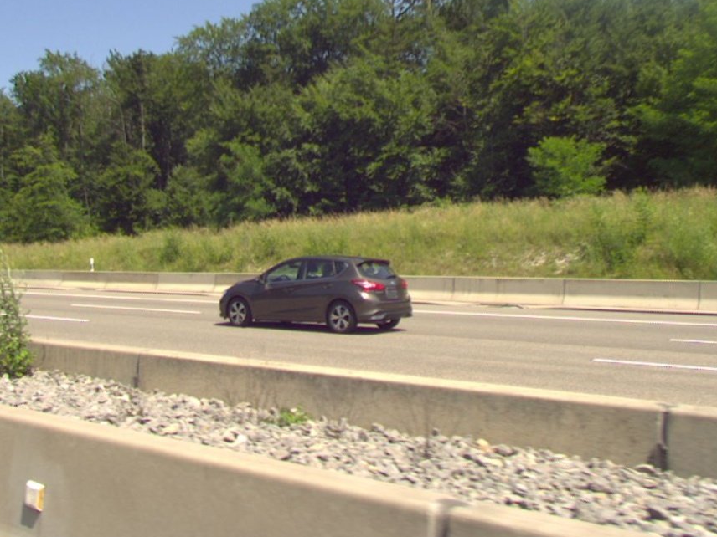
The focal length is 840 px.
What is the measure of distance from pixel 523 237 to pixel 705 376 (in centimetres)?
2102

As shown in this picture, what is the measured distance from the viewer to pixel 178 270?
3893 centimetres

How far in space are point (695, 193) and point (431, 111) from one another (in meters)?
20.5

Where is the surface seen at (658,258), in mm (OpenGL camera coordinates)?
(9233, 317, -27133)

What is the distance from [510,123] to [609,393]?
1598 inches

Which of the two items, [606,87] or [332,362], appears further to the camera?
[606,87]

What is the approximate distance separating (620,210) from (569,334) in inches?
775

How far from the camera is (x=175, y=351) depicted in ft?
43.2

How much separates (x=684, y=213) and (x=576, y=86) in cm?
1574

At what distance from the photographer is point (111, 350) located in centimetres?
1342

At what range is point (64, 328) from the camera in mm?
18042

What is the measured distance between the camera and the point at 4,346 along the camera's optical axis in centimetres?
1400

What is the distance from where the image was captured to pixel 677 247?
26761mm

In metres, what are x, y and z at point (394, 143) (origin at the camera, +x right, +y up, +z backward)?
(2.01, 7.19, -49.79)

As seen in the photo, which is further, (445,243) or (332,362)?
(445,243)

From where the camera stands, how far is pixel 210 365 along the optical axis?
11270 mm

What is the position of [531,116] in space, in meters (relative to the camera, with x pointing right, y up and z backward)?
(8.75, 7.60, -43.90)

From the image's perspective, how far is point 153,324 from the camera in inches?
759

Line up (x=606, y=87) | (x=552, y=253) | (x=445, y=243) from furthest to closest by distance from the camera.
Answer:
(x=606, y=87), (x=445, y=243), (x=552, y=253)

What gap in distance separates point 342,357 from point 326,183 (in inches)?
1582

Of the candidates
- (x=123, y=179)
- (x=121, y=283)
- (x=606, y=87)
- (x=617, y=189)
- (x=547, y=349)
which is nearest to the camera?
(x=547, y=349)

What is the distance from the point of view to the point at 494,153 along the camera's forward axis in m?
49.5

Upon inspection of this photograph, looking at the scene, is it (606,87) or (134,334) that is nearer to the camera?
(134,334)
